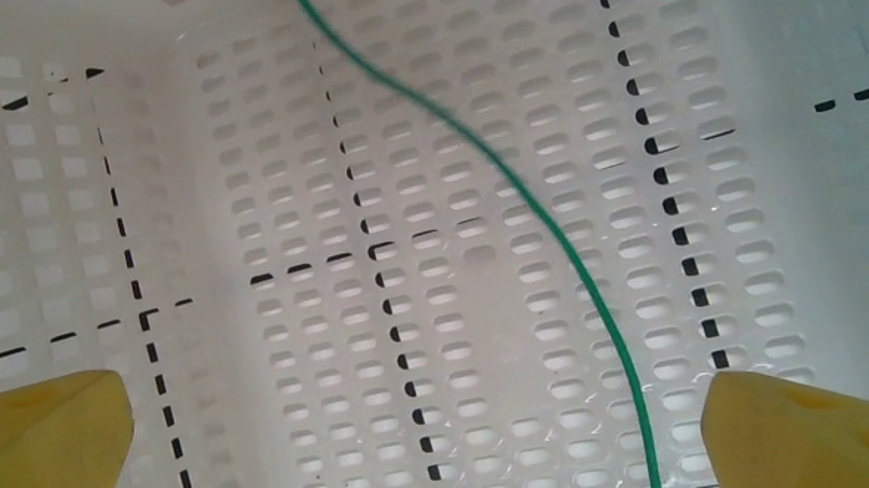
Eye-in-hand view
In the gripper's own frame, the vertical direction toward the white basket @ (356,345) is down.
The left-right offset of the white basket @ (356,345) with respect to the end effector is 2.0 centimetres to the left.
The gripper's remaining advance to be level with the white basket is 9.0 centimetres.
